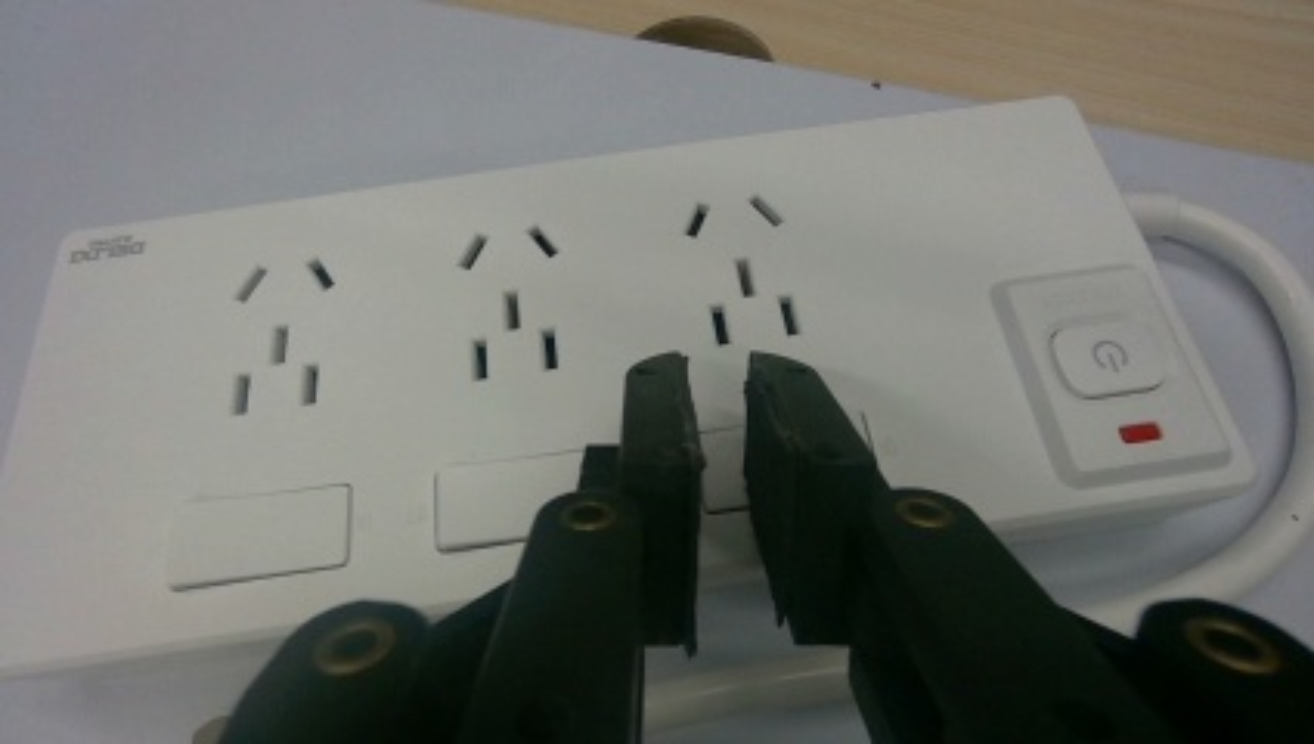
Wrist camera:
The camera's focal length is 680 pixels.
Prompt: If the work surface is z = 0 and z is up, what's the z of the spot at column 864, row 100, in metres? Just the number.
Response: 0.000

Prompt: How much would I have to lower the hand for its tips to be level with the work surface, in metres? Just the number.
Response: 0.029

